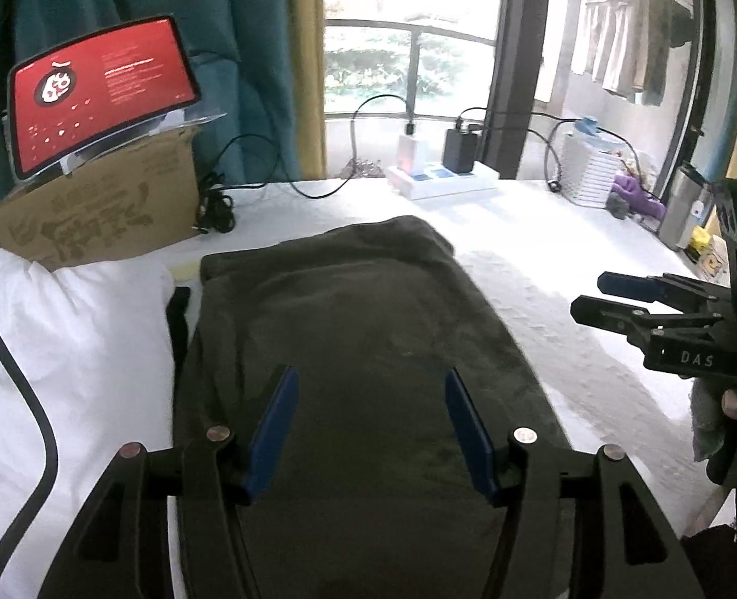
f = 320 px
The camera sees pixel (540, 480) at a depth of six centimetres.
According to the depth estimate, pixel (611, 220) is forty-four centimetres from the camera.
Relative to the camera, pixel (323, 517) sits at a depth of thirteen centimetres.
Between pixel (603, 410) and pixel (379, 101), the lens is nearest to pixel (603, 410).
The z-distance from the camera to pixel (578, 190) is forty-five centimetres.
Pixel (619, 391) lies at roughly twenty-one centimetres from the camera.
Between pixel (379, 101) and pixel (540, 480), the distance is two hundred eighteen centimetres.
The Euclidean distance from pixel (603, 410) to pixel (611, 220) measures forty-two centimetres.
